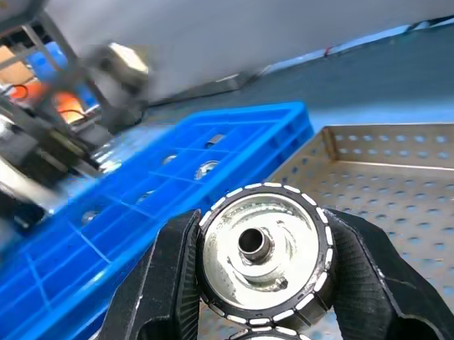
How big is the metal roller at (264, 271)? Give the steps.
Actual size ≈ 3.7 cm
Endpoints: (262, 325), (270, 183)
Size in pixels = √((270 - 262)² + (325 - 183)²) = 142 px
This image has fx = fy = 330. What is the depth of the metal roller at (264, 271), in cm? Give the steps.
Distance from the camera = focal length · actual size / size in pixels = 330 · 3.7 / 142 = 8.6 cm
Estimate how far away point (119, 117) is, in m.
0.213
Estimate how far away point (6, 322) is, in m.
0.293
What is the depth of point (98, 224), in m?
0.381
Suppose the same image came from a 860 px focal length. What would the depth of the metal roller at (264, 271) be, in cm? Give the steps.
Distance from the camera = focal length · actual size / size in pixels = 860 · 3.7 / 142 = 22.4 cm
